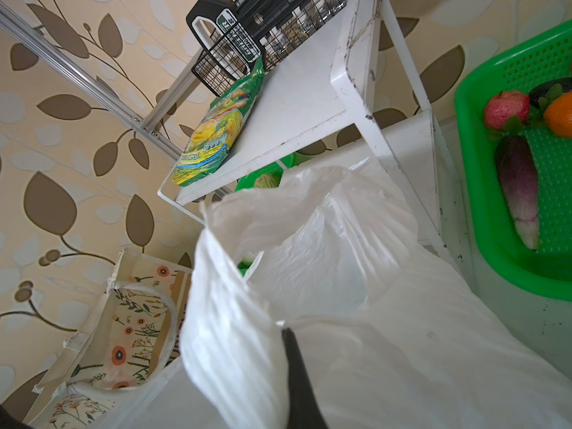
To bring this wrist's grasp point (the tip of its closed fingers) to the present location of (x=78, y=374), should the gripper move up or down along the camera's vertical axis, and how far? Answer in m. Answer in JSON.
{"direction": "down", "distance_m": 0.186}

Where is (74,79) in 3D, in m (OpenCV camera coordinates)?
(-0.609, -0.365, 0.667)

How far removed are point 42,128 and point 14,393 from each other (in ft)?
1.896

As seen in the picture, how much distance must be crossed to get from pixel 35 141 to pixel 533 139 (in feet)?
3.452

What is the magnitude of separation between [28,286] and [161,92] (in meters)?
0.553

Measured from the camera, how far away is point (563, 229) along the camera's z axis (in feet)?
1.021

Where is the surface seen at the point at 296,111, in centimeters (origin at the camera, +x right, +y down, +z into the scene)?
(1.0, -8.6, 21.3)

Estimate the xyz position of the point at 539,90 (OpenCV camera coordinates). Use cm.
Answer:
(39.6, -18.2, 37.9)

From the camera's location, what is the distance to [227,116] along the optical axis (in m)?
0.287

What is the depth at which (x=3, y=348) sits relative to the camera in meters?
0.504

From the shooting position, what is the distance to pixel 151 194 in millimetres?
783

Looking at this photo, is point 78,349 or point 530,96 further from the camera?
point 78,349

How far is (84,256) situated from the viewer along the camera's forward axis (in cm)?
62.7

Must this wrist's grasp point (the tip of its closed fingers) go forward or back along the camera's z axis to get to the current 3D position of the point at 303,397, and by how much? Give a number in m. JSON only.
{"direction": "back", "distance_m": 0.028}

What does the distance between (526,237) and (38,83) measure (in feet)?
3.519

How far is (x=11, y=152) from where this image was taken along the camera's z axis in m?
0.560

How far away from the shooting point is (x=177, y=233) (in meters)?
0.826

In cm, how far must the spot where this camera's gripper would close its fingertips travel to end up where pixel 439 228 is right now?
22.6

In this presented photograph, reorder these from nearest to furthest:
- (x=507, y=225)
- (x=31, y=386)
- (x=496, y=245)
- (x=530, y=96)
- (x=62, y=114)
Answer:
(x=496, y=245) < (x=507, y=225) < (x=530, y=96) < (x=31, y=386) < (x=62, y=114)

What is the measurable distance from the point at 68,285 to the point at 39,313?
0.071 meters

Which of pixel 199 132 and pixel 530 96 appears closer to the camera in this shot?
pixel 199 132

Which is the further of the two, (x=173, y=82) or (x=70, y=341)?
(x=173, y=82)

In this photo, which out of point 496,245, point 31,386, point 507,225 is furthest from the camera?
point 31,386

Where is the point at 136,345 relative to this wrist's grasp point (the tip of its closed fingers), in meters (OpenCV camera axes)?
(-0.283, 0.187, 0.362)

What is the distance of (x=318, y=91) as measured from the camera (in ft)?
0.664

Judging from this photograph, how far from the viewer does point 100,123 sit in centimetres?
70.9

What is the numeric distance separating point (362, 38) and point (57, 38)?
853 millimetres
